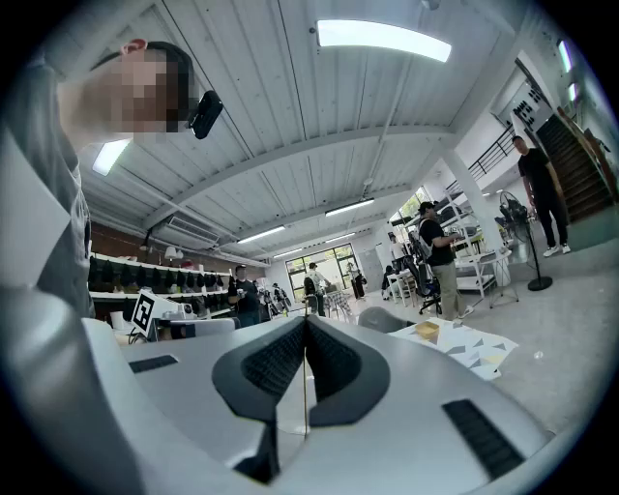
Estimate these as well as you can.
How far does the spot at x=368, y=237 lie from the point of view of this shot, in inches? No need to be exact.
Approximately 205in.
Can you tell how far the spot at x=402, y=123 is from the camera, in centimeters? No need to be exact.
About 156cm.
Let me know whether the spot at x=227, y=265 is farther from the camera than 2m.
Yes.
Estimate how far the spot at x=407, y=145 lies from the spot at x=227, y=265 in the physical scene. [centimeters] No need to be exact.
Straight line: 539cm.
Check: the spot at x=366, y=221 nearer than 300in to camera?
Yes.
